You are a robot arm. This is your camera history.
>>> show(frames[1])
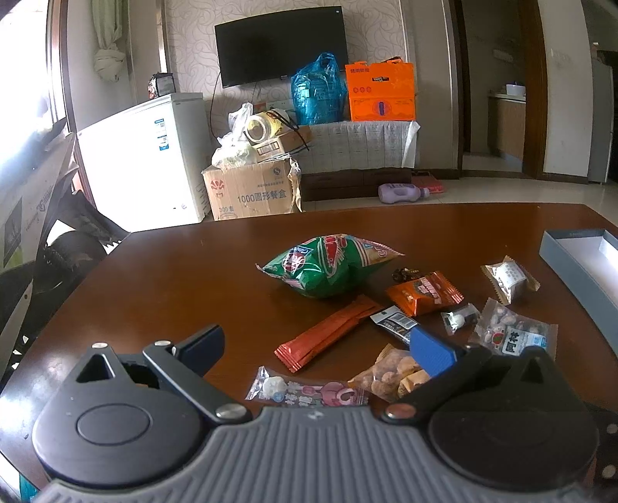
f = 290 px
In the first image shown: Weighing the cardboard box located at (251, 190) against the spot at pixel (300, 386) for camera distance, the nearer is the spot at pixel (300, 386).
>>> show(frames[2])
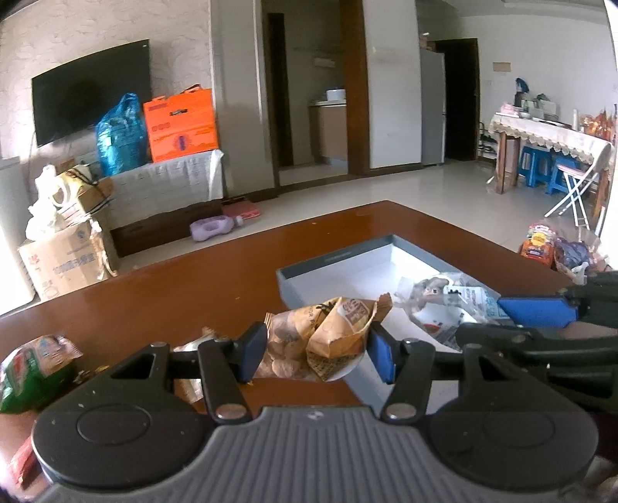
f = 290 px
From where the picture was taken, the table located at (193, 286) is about 41 cm away.
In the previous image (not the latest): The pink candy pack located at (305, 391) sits 22 cm from the camera.
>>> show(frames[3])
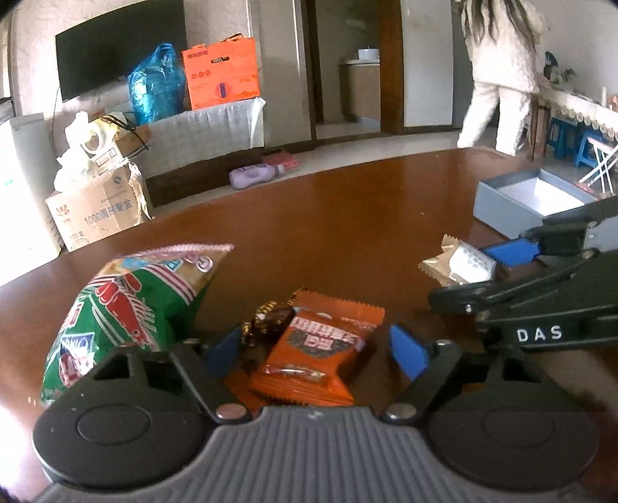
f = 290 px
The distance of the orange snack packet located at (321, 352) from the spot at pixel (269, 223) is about 21 cm.
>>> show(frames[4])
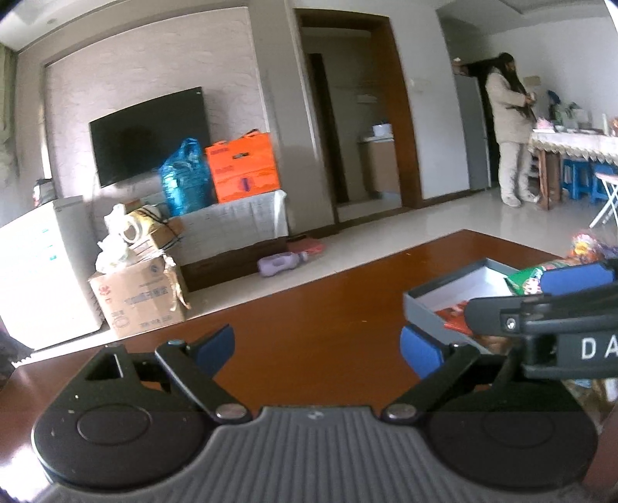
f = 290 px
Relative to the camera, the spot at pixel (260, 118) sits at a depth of 228 cm.
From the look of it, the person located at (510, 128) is 227 cm from the camera.
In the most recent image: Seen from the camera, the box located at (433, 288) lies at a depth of 43 cm.
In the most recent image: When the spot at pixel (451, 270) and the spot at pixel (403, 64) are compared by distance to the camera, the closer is the spot at pixel (451, 270).
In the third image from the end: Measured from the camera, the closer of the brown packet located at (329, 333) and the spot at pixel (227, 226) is the brown packet located at (329, 333).
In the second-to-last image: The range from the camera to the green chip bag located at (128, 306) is 14 cm.
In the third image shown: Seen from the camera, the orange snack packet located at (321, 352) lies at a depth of 14 cm.
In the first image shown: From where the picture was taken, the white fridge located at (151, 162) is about 174 cm away.
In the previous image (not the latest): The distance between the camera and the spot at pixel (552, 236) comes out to 15 cm.
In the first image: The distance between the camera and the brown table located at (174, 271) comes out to 43 cm.
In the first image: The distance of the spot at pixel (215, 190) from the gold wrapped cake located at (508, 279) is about 166 cm.
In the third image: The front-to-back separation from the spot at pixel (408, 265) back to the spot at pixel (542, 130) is 212 cm.
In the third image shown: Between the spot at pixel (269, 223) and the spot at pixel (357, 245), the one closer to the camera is the spot at pixel (357, 245).
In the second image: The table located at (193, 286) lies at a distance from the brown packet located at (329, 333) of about 35 cm.
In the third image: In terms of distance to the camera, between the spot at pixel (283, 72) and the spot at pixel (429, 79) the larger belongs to the spot at pixel (429, 79).
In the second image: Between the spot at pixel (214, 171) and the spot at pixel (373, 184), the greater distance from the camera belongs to the spot at pixel (373, 184).
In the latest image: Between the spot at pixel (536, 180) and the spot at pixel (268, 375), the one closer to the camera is the spot at pixel (268, 375).
